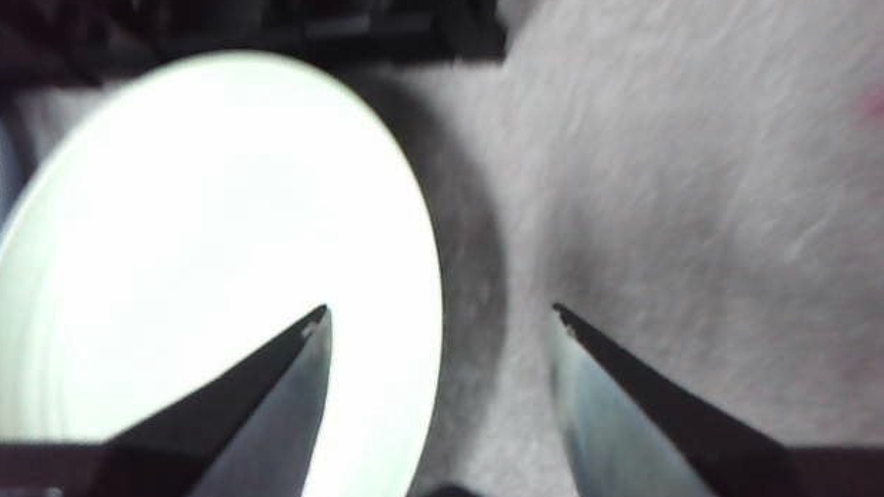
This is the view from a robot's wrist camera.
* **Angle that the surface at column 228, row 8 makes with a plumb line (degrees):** 88
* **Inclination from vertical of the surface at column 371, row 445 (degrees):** 61
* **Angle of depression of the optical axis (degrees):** 63
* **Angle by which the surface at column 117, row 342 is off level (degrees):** 12
